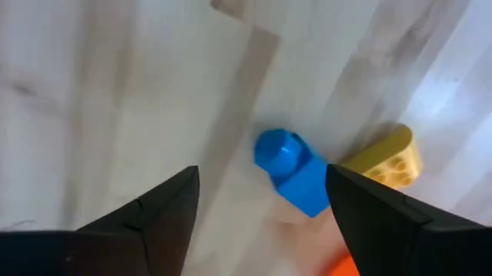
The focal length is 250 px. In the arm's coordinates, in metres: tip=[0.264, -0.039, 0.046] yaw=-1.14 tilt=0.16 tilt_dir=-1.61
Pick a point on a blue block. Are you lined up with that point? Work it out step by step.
Blue block: at (286, 157)
Where the gripper would land: (247, 127)
Gap right in the image ~ 0.019 m
Gap up in the image ~ -0.009 m
Image right, in the arm's axes = (cos(yaw), sin(yaw)) = (cos(-1.14), sin(-1.14)) = (0.418, -0.909)
Image up, in the arm's axes = (-sin(yaw), cos(yaw)) = (0.909, 0.418)
Move = gap right * image right + gap up * image up = 0.019 * (0.418, -0.909) + (-0.009) * (0.909, 0.418) = (0.000, -0.021) m
Target = tip + move = (0.264, -0.039) + (0.000, -0.021) = (0.264, -0.060) m
Length of the move = sqrt(0.000**2 + (-0.021)**2) = 0.021 m
Lined up (within 0.02 m)? 0.021 >= 0.02, so no
